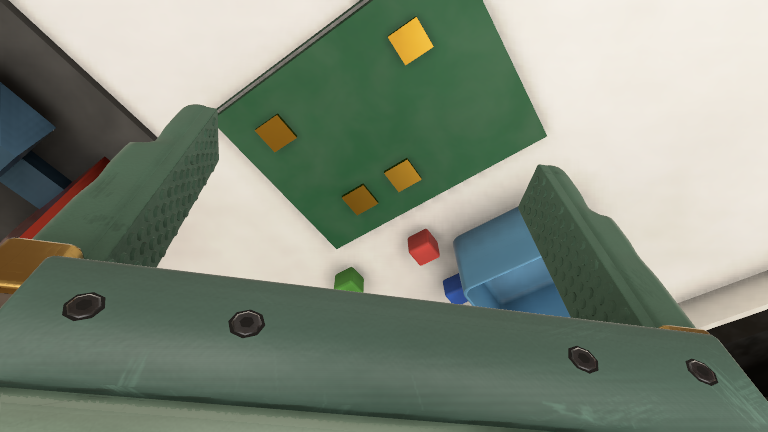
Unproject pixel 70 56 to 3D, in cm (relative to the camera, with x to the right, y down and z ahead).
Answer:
(-25.7, -13.1, 35.0)

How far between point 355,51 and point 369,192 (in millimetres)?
133

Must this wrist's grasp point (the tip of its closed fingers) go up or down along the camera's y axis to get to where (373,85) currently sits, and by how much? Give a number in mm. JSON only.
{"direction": "up", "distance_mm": 90}

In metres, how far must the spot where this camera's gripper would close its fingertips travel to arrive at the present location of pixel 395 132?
0.24

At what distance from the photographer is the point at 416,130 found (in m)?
0.38

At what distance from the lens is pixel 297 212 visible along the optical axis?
448 millimetres

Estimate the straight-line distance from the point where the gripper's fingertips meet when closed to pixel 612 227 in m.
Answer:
0.08

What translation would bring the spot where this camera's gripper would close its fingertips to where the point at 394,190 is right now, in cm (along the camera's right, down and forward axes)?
(1.1, -0.6, 26.8)

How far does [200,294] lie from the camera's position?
61mm

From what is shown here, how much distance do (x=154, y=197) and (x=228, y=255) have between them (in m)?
0.41

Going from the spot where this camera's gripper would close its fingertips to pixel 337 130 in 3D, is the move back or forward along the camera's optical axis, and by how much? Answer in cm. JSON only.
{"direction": "forward", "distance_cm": 22.9}

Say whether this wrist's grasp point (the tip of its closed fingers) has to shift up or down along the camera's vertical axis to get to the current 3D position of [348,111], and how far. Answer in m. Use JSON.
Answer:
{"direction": "up", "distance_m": 0.071}

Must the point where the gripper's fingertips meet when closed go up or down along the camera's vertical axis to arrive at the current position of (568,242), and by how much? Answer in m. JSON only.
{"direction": "down", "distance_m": 0.027}

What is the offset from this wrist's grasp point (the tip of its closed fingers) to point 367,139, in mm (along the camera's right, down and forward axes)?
(-14, -50, 234)

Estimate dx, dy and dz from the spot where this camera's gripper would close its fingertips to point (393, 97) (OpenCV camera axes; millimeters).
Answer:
(9, -82, 211)

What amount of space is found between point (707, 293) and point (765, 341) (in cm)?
56.5

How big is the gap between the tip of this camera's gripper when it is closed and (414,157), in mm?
251

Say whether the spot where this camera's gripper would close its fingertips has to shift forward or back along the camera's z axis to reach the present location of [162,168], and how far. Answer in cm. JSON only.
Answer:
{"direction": "back", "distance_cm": 4.6}

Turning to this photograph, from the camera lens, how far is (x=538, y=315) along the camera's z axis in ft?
0.23

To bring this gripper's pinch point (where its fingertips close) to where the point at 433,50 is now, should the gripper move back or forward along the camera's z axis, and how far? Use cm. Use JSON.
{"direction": "forward", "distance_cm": 18.9}
